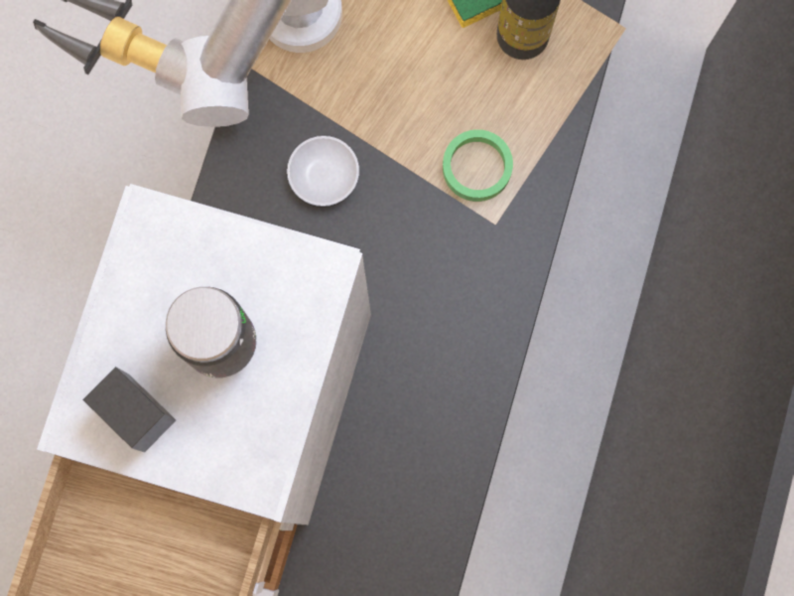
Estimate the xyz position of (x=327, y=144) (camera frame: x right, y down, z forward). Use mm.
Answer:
(-98, -214, 1868)

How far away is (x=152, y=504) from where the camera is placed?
1.473 m

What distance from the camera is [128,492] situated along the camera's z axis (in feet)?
4.839

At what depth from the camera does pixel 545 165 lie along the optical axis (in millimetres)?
1879

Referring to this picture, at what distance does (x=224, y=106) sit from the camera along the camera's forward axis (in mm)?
1764

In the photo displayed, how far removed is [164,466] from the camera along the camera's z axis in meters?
1.403

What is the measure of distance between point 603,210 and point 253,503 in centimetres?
144.2

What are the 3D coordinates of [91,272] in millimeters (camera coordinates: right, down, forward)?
(-604, -50, 2649)

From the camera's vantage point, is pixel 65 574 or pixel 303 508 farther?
pixel 303 508

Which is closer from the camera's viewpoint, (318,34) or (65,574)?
(65,574)

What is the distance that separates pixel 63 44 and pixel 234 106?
255 millimetres

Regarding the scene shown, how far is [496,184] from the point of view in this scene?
6.068ft

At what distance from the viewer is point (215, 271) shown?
143.9 cm

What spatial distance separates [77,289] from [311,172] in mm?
936

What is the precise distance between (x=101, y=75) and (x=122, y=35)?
96.0 centimetres

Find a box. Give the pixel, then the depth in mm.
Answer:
[129,409], 1342 mm

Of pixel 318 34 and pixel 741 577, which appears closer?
pixel 741 577

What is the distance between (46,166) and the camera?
8.816 feet
